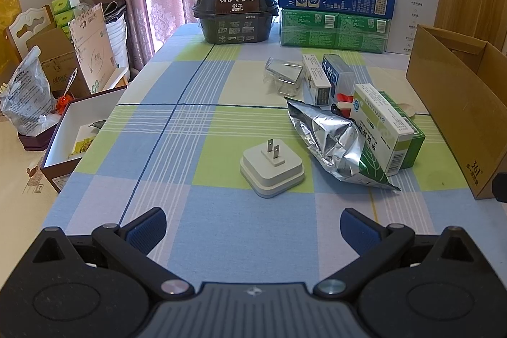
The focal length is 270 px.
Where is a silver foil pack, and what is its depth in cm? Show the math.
Position in the image: (334, 138)
Edges: (318, 161), (360, 132)
Span in pixels = √((360 - 318)² + (161 - 132)²) = 51 px
True span ≈ 6.1 cm
Depth = focal length · true span / span in pixels = 270 · 6.1 / 51 = 32.3 cm
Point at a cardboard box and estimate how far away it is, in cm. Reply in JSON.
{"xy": [467, 104], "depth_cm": 28.0}
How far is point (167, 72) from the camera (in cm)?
52.3
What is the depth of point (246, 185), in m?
0.31
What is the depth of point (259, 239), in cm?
25.5
